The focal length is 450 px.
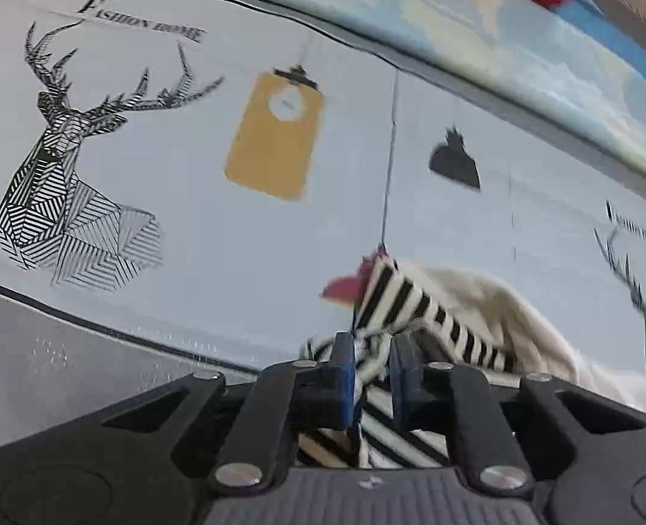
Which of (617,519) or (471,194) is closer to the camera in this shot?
(617,519)

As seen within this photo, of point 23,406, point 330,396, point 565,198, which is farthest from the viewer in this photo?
point 565,198

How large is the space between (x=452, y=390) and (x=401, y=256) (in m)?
0.235

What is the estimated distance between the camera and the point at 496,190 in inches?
15.40

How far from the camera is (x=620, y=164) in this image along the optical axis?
1.664ft

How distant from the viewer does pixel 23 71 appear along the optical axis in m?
0.264

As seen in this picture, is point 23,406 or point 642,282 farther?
point 642,282

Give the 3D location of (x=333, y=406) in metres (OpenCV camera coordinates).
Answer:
(0.002, 0.033, 0.101)

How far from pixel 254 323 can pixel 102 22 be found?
27.4cm

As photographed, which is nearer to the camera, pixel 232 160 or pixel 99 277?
pixel 99 277

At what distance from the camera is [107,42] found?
299 millimetres

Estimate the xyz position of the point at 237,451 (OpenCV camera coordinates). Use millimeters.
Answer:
(-15, 31, 69)

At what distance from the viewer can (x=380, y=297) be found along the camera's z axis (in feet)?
0.963

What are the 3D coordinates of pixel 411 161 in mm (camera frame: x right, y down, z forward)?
(73, -84, 365)

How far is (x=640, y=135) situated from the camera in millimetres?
556

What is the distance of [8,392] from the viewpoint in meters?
0.201

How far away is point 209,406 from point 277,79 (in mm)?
311

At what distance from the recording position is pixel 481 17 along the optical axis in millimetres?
492

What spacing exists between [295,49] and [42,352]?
0.307 m

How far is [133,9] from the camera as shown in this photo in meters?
0.319

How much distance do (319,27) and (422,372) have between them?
372 mm

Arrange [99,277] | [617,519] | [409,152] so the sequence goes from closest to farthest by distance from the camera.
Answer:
1. [617,519]
2. [99,277]
3. [409,152]

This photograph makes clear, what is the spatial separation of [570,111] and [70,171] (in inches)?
21.54
